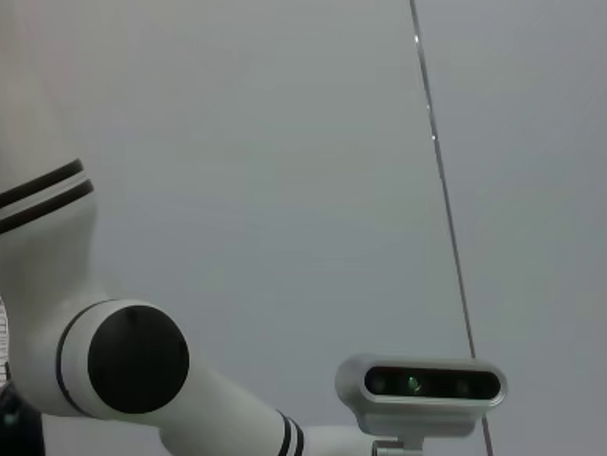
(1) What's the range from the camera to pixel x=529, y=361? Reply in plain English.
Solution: Pixel x=529, y=361 sits about 34.3 inches away.
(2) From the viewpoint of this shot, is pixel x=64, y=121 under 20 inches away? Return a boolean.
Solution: false
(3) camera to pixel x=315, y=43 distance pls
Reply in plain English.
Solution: 35.0 inches, roughly.
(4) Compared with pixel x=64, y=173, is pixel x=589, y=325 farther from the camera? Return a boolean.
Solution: true
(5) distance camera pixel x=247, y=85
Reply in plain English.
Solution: Around 34.6 inches.
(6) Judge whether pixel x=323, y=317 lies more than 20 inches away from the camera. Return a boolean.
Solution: true
